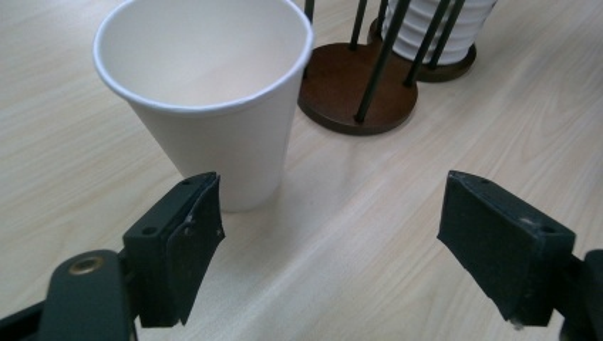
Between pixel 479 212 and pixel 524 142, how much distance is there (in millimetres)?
227

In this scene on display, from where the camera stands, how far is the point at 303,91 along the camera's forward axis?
0.830ft

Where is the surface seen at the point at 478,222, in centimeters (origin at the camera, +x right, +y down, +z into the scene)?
(4.6, 1.3, 8.0)

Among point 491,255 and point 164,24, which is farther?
point 164,24

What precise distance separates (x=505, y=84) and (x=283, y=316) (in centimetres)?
29.2

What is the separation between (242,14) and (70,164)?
0.16 m

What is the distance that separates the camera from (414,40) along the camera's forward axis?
270 millimetres

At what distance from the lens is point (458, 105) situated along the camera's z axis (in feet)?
0.90

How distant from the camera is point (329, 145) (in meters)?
0.24

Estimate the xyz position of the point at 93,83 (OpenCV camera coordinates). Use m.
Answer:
(-0.175, -0.074, 0.257)

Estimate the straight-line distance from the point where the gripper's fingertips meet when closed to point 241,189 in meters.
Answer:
0.08

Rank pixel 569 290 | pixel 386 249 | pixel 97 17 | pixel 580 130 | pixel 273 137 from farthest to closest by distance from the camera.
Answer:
pixel 97 17 > pixel 580 130 > pixel 386 249 > pixel 273 137 > pixel 569 290

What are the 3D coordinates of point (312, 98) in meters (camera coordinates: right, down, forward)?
(0.008, -0.058, 0.249)

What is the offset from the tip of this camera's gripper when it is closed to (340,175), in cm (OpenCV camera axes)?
(1.8, -0.4, 11.1)

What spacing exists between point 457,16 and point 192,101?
0.689 ft

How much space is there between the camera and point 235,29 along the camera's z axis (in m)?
0.17

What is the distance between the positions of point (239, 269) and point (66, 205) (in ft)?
0.40

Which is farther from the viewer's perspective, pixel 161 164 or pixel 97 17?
pixel 97 17

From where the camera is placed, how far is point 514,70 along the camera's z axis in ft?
1.01

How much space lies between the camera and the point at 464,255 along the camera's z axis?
8.7cm

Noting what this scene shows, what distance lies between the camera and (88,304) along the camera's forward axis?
0.05 meters

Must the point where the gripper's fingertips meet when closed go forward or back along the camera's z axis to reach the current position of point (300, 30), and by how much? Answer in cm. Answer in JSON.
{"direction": "forward", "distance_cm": 2.9}

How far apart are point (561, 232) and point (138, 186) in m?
0.22

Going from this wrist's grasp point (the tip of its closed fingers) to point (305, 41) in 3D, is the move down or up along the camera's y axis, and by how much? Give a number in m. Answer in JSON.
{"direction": "up", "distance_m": 0.065}

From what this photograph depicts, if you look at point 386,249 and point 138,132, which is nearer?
point 386,249

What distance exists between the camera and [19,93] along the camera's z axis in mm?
245

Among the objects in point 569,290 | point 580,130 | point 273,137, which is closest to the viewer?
point 569,290
